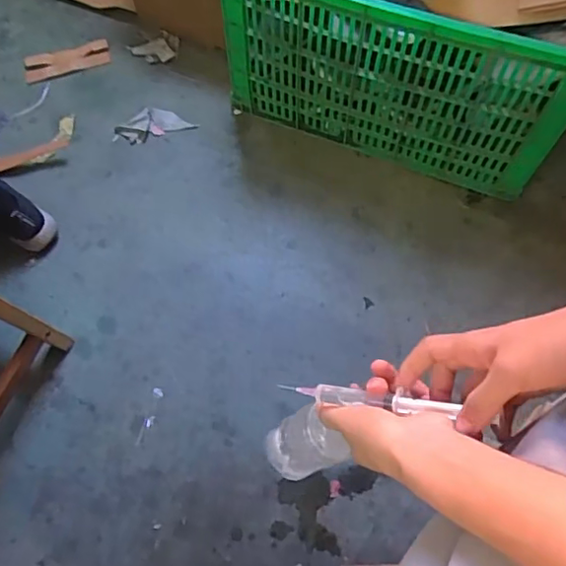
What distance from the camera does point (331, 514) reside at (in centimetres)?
98.0

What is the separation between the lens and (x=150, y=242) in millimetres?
1203

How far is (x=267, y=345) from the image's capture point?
1090mm

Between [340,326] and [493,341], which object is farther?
[340,326]

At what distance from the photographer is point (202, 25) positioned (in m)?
1.32

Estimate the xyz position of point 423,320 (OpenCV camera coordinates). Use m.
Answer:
(0.272, 0.073, 1.126)

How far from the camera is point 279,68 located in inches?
44.99

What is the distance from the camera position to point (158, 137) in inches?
50.21

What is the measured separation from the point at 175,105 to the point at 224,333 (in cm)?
56.1

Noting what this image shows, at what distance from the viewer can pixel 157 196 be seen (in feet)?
3.99

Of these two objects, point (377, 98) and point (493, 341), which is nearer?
point (493, 341)

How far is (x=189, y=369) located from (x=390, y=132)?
0.62 metres

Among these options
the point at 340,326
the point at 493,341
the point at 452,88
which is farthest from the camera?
the point at 340,326

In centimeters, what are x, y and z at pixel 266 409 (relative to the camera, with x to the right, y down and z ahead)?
(-2.9, 22.7, 104.3)

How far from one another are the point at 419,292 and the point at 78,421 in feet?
2.23

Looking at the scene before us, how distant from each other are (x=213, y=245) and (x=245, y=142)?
258mm

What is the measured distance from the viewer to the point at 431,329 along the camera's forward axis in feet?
3.69

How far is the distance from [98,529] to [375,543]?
45.9cm

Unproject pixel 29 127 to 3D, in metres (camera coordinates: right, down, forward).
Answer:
(-0.555, -0.340, 1.273)

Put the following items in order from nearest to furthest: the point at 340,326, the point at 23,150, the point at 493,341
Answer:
the point at 493,341 → the point at 340,326 → the point at 23,150

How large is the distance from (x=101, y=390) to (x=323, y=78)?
713 millimetres

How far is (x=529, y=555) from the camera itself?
322 mm

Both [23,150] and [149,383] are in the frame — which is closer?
[149,383]
